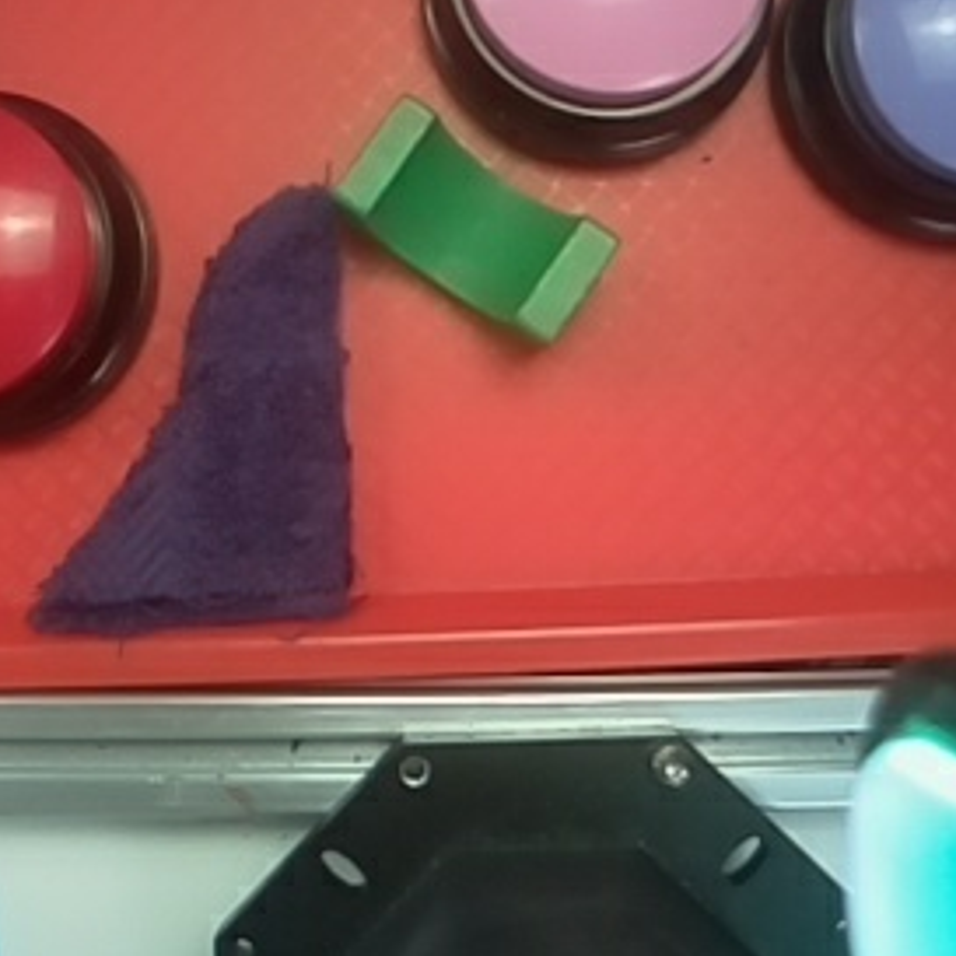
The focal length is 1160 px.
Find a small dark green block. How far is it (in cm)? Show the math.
Pixel: (474, 222)
Edge pixels: (365, 152), (584, 302)
Apparent size = sqrt((584 - 365)^2 + (302 - 152)^2) = 265 px
Real size: about 6.0 cm
Distance from the camera = focal length * real size / apparent size = 1160 * 6.0 / 265 = 26.3 cm
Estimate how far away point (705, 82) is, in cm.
27.0
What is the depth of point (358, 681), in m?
0.28
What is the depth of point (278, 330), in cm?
27.8
